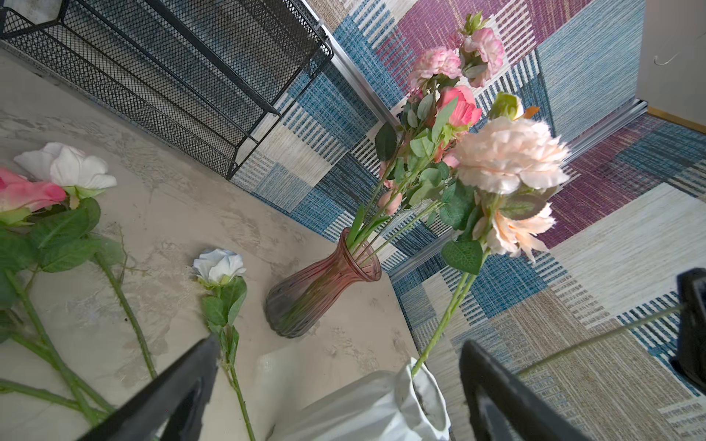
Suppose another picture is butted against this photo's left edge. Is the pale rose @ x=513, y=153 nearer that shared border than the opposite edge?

No

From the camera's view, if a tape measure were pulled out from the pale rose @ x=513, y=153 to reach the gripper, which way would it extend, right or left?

Left

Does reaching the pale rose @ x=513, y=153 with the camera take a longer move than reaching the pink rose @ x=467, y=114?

No

